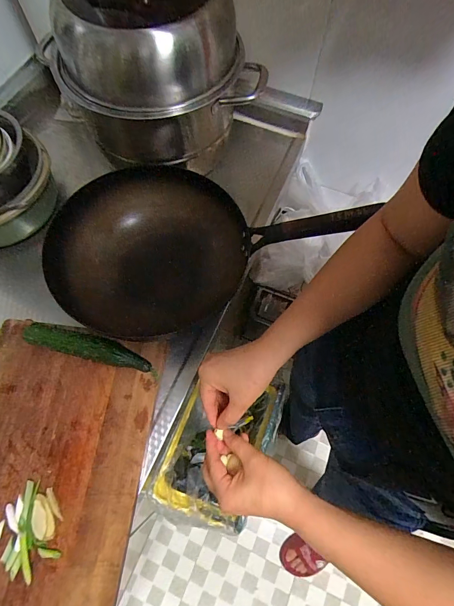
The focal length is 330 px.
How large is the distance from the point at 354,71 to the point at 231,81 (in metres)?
0.248

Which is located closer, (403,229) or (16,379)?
(403,229)

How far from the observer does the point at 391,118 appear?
671 millimetres

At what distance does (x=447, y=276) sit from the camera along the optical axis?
23.2cm

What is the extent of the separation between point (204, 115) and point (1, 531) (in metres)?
0.628

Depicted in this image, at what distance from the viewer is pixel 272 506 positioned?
0.344 metres

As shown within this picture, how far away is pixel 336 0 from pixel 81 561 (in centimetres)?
82.6

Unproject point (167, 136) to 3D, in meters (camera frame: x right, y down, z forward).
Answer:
(-0.092, -0.259, 0.509)

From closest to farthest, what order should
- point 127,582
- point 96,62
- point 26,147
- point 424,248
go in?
1. point 424,248
2. point 96,62
3. point 26,147
4. point 127,582

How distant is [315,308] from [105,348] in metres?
0.292

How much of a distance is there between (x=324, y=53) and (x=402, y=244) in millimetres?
437

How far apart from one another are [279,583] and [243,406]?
99.8 cm

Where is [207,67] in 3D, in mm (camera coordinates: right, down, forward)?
(-30, -367, 510)

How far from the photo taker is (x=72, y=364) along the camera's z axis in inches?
19.18

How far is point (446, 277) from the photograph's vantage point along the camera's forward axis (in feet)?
0.765

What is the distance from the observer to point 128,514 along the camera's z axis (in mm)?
416

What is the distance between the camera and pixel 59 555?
39.6cm

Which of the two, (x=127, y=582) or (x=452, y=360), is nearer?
(x=452, y=360)

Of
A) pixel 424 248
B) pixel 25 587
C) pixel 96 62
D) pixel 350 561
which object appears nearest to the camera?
pixel 350 561

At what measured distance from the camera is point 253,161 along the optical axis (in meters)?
0.792

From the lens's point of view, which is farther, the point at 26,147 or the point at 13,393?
the point at 26,147

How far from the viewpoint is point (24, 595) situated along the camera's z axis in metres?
0.383

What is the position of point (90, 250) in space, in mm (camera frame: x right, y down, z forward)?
(-232, -90, 559)
